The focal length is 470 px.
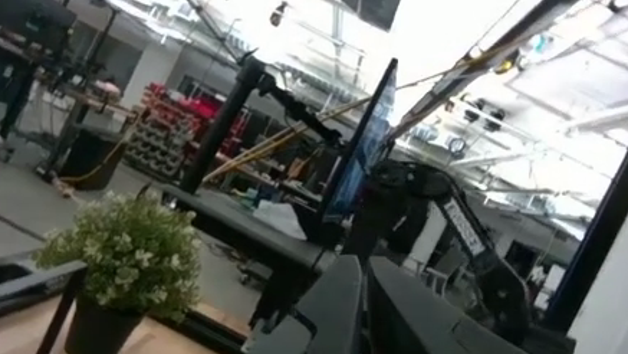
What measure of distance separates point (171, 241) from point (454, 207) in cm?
42.0

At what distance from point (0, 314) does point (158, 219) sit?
0.239 meters

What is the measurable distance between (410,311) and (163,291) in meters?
0.528

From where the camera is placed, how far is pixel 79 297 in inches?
21.97

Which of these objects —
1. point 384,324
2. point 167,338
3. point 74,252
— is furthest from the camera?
point 167,338

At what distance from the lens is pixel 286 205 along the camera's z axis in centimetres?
142.0

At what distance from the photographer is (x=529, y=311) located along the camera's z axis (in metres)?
0.617

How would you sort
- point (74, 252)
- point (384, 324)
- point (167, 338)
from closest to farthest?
1. point (384, 324)
2. point (74, 252)
3. point (167, 338)

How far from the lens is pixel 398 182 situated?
2.479 ft

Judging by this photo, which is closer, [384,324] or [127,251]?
[384,324]

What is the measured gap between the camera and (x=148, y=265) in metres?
0.550

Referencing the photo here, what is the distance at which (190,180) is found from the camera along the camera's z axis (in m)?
1.253

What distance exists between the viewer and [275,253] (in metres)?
1.094

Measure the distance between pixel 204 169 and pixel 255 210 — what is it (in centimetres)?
20.0

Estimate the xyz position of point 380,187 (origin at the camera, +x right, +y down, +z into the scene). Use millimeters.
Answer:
(110, 18, 773)

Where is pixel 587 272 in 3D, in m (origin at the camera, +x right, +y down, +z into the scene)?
(0.442, 0.155, 0.735)

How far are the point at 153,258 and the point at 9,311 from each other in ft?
0.751

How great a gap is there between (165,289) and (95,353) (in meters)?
0.133

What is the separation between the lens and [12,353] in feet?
1.756

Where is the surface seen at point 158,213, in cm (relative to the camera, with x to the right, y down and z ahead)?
(-19.6, 4.7, 59.1)

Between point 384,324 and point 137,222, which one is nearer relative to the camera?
point 384,324

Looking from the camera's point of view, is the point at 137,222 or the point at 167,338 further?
the point at 167,338

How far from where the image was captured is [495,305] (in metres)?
0.638
